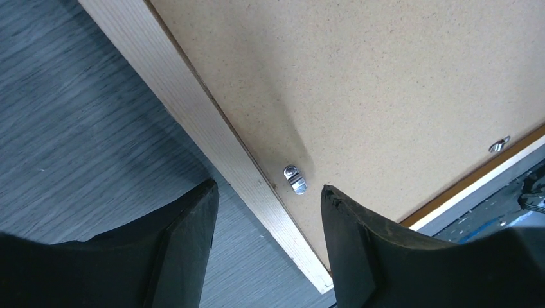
<question>What's the forward offset of the small metal clip at (292, 174) from the fingertips along the tool axis? In inches, please.</question>
<answer>0.3 inches</answer>
<question>Would the gripper have to move left or right to meet the small metal clip at (292, 174)?</question>
<answer>right</answer>
